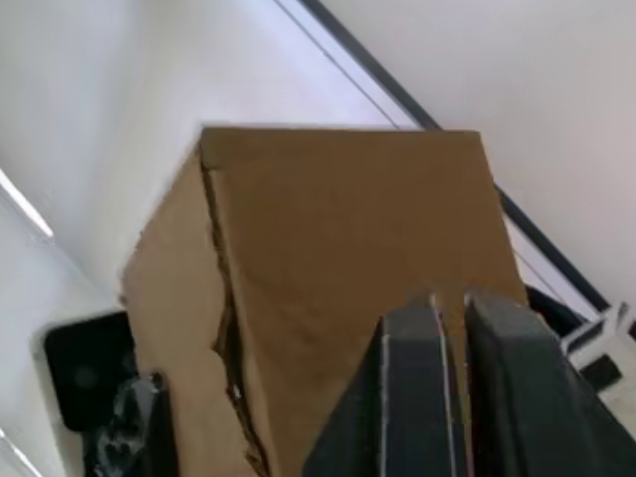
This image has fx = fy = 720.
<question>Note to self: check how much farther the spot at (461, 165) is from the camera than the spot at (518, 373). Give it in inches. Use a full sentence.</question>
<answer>The additional distance from the camera to the spot at (461, 165), beyond the spot at (518, 373), is 3.2 inches.</answer>
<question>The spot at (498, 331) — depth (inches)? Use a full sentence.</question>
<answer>From the lens, the spot at (498, 331) is about 3.1 inches away.</answer>
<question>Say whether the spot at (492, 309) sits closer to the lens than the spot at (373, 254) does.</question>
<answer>Yep.</answer>
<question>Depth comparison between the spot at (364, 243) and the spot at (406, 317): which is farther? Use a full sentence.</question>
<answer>Of the spot at (364, 243) and the spot at (406, 317), the more remote from the camera is the spot at (364, 243).</answer>
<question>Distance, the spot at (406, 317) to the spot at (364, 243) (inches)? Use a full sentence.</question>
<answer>Going straight from the spot at (406, 317) to the spot at (364, 243) covers 2.0 inches.</answer>
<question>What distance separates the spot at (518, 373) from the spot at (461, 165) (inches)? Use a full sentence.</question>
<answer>In the real scene, the spot at (518, 373) and the spot at (461, 165) are separated by 3.5 inches, point to point.</answer>
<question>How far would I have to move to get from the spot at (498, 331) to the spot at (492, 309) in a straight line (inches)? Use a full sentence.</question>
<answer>A straight line from the spot at (498, 331) to the spot at (492, 309) would be 0.3 inches long.</answer>
